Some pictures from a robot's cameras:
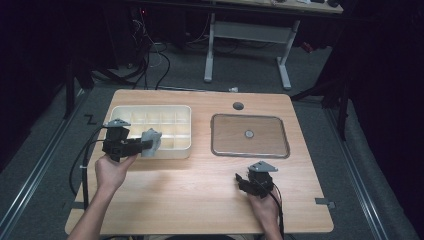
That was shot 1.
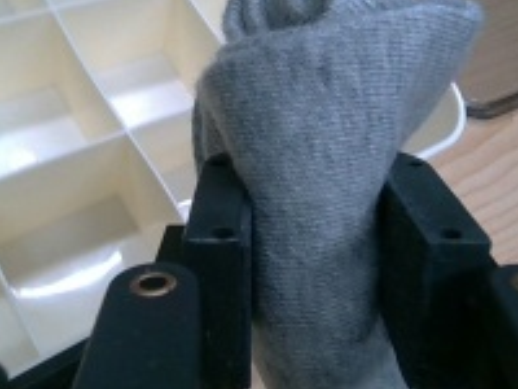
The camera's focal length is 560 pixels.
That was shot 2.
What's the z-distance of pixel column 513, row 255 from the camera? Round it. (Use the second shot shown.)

29 cm.

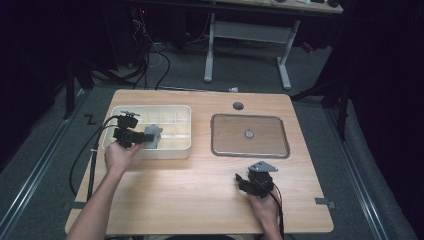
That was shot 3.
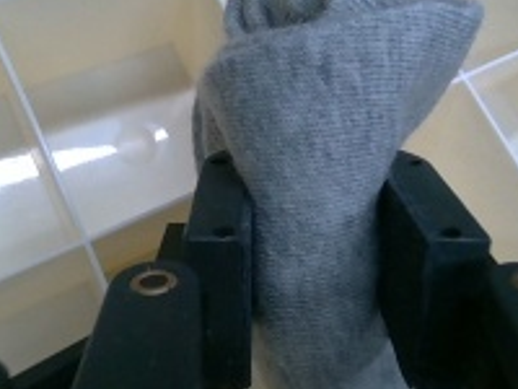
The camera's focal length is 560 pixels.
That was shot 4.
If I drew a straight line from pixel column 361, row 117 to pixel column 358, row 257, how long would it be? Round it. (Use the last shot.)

2 cm.

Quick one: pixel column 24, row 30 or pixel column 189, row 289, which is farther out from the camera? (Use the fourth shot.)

Pixel column 24, row 30.

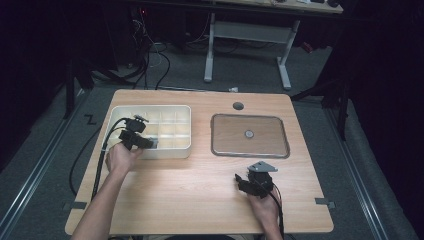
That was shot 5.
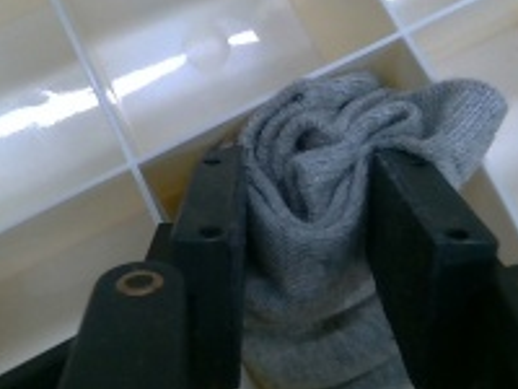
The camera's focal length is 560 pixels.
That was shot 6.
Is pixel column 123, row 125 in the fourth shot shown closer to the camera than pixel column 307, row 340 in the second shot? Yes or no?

No.

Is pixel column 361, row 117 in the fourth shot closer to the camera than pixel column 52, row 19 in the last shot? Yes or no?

Yes.

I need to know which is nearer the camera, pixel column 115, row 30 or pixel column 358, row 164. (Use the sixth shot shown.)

Pixel column 358, row 164.

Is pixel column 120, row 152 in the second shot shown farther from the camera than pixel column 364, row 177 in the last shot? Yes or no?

Yes.

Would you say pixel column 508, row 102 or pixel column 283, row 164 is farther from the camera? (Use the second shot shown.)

Pixel column 508, row 102.

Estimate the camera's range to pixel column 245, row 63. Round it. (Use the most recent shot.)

15 cm.

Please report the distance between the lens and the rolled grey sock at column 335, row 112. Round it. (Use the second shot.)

8 cm.

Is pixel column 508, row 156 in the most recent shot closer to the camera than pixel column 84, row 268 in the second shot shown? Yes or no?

Yes.

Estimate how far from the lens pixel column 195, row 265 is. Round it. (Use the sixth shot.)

7 cm.

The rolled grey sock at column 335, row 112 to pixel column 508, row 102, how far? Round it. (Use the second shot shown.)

30 cm.

